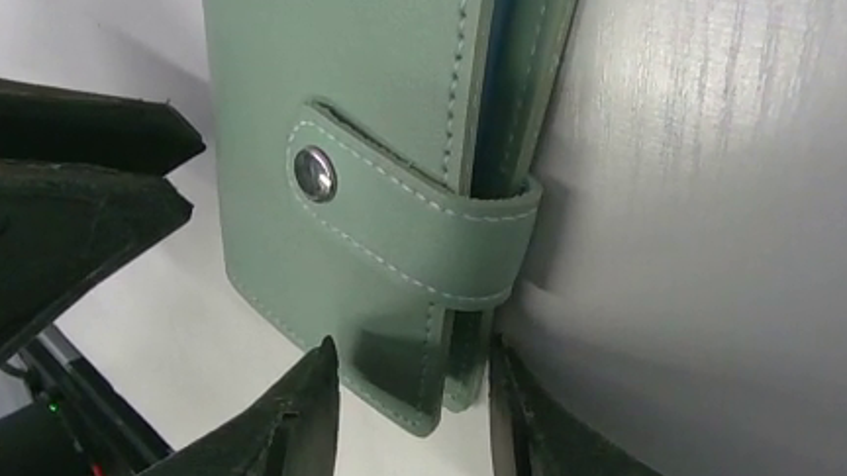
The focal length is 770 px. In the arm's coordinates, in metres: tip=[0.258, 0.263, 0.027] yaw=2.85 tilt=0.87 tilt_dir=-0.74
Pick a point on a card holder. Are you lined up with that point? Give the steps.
Card holder: at (381, 198)
Where the gripper would land if lowered vertically: (413, 364)
Error right in the image: about 0.004 m
Error up in the image: about 0.039 m
Image right, in the arm's axes = (cos(yaw), sin(yaw)) = (cos(2.85), sin(2.85)) = (-0.958, 0.287)
Image up, in the arm's axes = (-sin(yaw), cos(yaw)) = (-0.287, -0.958)
Move = error right * image right + error up * image up = 0.004 * (-0.958, 0.287) + 0.039 * (-0.287, -0.958) = (-0.015, -0.036) m
Goal = tip + move = (0.258, 0.263) + (-0.015, -0.036) = (0.243, 0.227) m
Distance to move = sqrt((-0.015)^2 + (-0.036)^2) = 0.039 m
Lined up (within 0.02 m)? 0.039 >= 0.02, so no
